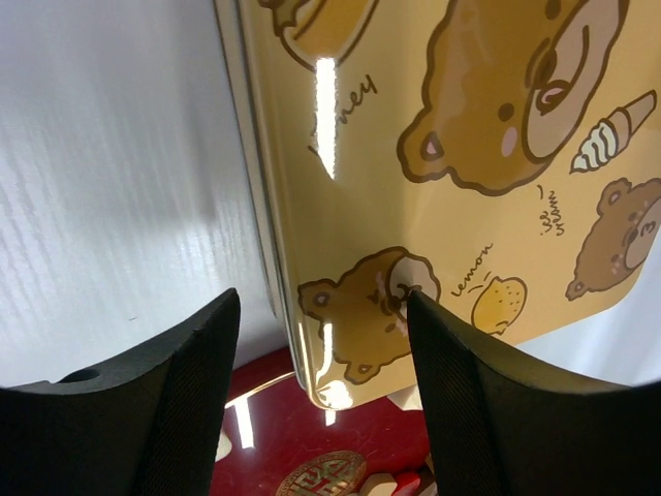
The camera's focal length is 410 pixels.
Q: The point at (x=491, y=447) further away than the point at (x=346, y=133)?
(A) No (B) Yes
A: A
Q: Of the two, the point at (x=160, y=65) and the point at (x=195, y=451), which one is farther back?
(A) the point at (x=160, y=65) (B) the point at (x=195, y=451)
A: A
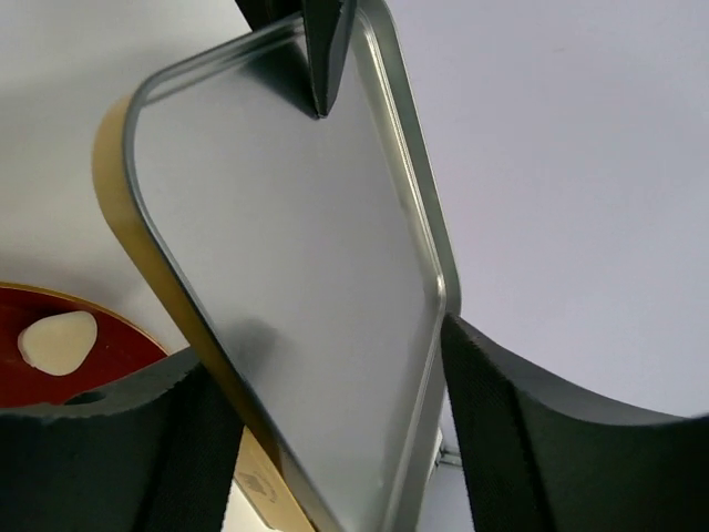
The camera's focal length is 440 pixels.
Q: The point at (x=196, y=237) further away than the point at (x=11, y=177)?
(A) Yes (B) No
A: B
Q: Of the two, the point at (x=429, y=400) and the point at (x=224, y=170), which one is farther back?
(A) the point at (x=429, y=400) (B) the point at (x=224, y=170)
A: A
